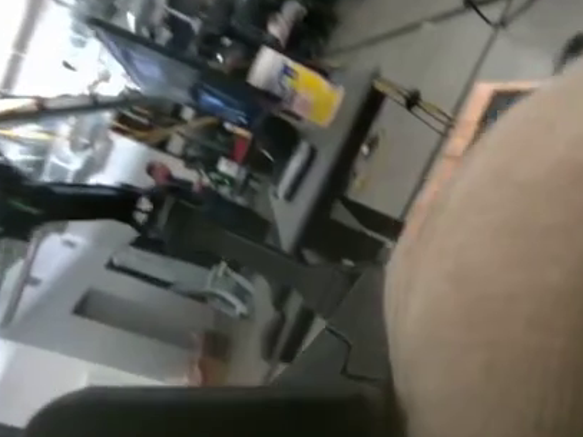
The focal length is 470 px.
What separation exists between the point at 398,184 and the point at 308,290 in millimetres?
2484

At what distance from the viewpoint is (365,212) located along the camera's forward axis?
157.3cm

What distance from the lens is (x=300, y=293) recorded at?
684mm

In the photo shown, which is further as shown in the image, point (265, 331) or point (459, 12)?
point (459, 12)

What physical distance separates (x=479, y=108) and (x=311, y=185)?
433mm

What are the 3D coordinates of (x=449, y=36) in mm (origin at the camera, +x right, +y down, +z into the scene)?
(1115, -1286, 3151)

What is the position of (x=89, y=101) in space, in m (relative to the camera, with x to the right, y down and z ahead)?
(-1.661, -0.979, 4.047)

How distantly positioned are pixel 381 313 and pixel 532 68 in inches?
95.35

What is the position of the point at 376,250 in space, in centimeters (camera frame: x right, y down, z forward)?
(20.2, 7.4, 108.5)

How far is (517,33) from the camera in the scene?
2.327 meters

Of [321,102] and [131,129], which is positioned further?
[131,129]

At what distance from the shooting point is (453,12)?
3226 mm

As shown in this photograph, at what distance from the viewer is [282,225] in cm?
116.0

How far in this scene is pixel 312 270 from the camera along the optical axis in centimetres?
67.4

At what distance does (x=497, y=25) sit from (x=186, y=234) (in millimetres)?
2570

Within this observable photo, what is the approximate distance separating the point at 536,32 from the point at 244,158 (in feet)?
7.634

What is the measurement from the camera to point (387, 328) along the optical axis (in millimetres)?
73

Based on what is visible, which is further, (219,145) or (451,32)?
(219,145)

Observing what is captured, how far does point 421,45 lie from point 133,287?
145.84 inches

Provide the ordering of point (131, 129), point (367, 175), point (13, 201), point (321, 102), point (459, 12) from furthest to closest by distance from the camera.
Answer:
point (131, 129), point (367, 175), point (459, 12), point (321, 102), point (13, 201)

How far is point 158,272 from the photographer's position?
495.5 centimetres

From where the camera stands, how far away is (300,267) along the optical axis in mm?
679

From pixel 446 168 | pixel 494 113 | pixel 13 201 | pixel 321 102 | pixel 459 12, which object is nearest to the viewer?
pixel 13 201
